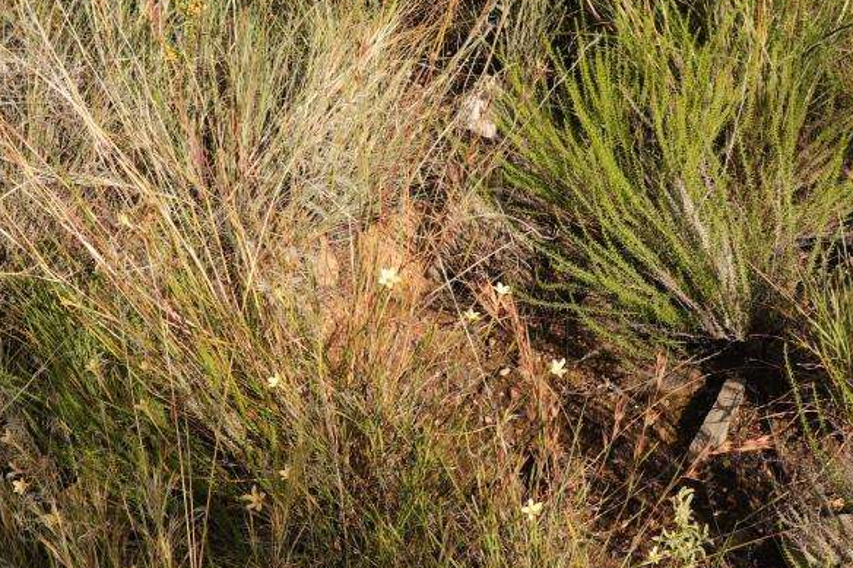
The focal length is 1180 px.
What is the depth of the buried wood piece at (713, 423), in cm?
249.8
